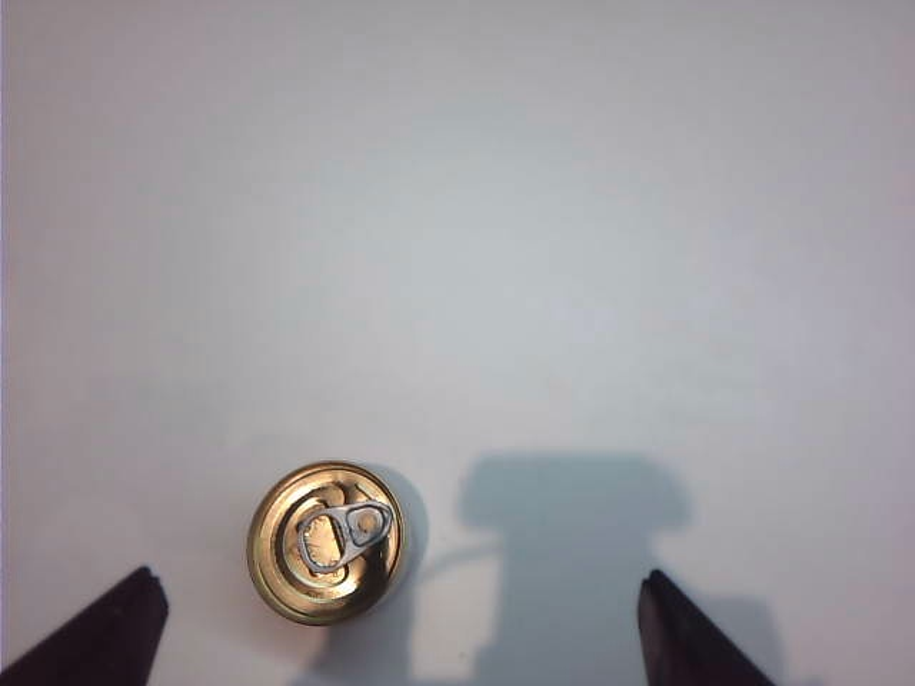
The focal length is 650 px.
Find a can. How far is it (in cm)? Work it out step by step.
Position in the image: (329, 529)
Endpoints: (326, 462), (326, 623)
Span in pixels = 623 − 462 = 161 px
Physical span ≈ 5.3 cm
Distance from the camera = focal length × physical span ÷ span in pixels = 650 × 5.3 ÷ 161 = 21.4 cm
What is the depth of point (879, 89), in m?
0.32
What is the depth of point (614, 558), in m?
0.25
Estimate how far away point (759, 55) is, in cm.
33.1
